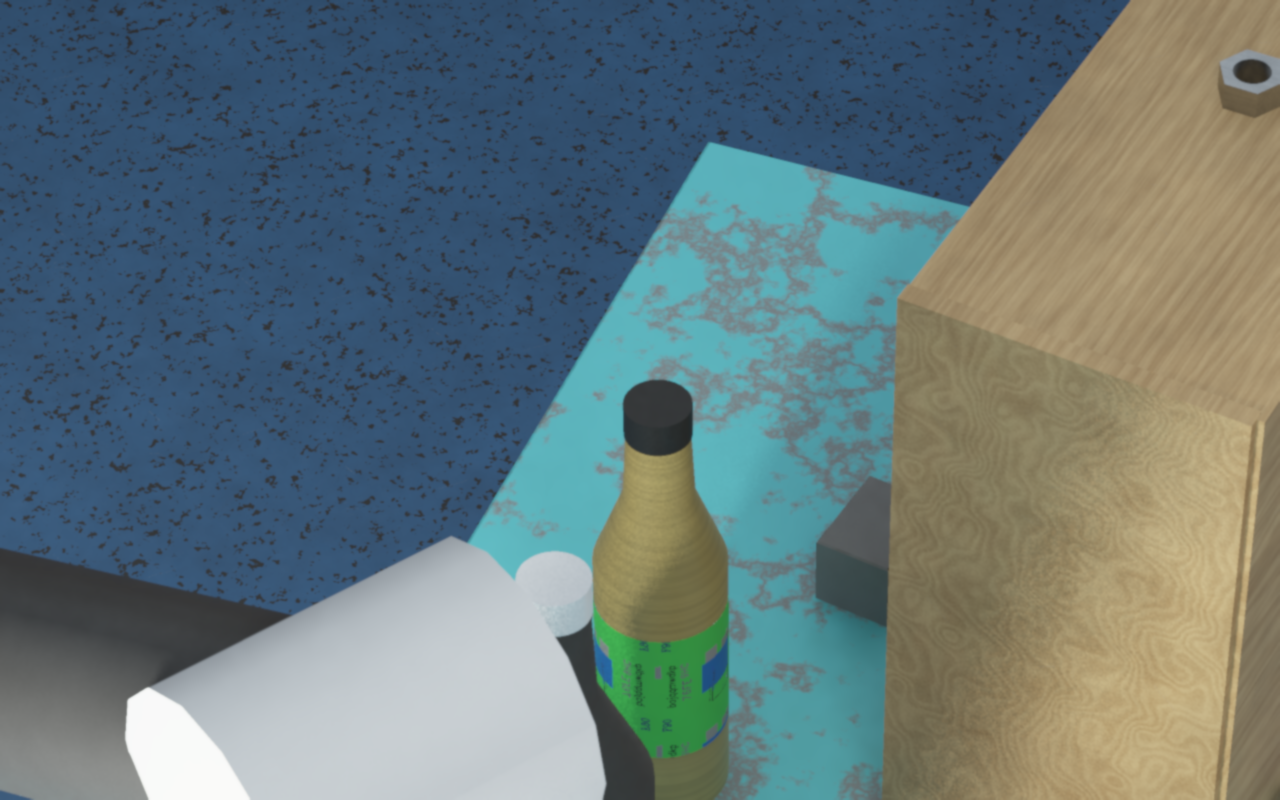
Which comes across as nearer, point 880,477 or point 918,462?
point 918,462

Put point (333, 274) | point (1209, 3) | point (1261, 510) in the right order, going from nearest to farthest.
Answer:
point (1261, 510) < point (1209, 3) < point (333, 274)

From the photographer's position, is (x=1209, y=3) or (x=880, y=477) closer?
(x=1209, y=3)

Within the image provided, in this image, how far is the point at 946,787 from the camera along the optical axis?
2122 millimetres

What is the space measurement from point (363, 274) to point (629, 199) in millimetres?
213

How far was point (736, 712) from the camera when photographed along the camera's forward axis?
222.7cm

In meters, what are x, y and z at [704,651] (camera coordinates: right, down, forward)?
(0.028, 0.111, 2.115)

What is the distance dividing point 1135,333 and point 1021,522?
10.8 cm

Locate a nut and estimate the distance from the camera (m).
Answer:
(1249, 83), 2.038 m

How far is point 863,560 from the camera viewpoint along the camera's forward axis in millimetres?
2244

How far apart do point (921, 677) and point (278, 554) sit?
1306mm

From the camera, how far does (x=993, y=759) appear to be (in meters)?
2.094

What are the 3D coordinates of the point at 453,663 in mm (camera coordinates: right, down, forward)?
(-59, 83, 1510)

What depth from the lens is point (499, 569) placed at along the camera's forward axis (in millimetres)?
1534

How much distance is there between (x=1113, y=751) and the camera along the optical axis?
6.724 ft

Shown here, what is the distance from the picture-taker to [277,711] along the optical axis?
1491 millimetres

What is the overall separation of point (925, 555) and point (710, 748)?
0.182 m

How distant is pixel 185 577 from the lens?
10.893 feet
